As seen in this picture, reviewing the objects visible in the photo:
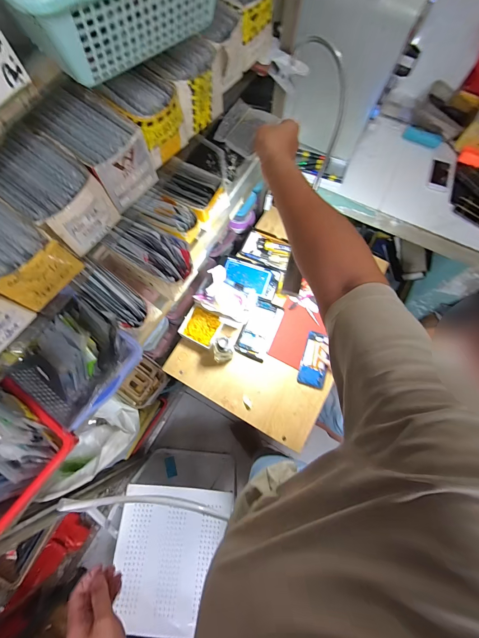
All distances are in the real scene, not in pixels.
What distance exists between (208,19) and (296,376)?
0.733 metres

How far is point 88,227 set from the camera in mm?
393

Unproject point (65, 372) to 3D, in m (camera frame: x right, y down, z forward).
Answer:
(-0.316, 0.097, 0.502)

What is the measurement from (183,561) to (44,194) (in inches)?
43.10

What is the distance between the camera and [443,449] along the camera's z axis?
182 mm

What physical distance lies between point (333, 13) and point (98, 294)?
2.602 feet

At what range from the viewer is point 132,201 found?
452mm

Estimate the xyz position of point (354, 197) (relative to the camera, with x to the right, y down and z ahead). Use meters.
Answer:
(0.356, -0.378, 0.858)

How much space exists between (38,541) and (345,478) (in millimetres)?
965

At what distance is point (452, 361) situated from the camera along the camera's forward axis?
71.2cm

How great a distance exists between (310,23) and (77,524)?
70.35 inches

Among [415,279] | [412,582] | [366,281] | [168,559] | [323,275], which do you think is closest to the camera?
[412,582]

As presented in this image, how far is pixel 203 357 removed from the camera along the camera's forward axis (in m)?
0.826

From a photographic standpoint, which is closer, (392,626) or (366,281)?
(392,626)

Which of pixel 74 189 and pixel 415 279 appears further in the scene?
pixel 415 279

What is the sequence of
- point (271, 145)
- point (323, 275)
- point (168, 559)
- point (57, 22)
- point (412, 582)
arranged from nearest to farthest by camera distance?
point (412, 582), point (57, 22), point (323, 275), point (271, 145), point (168, 559)

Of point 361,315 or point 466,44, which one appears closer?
point 361,315

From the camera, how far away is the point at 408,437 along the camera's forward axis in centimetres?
20.0

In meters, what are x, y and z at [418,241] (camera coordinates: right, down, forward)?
(0.573, -0.248, 0.884)

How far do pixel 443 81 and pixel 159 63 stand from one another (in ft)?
3.094

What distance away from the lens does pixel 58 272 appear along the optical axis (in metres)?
0.378

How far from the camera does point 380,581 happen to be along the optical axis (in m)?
0.172

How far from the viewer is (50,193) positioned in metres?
0.351
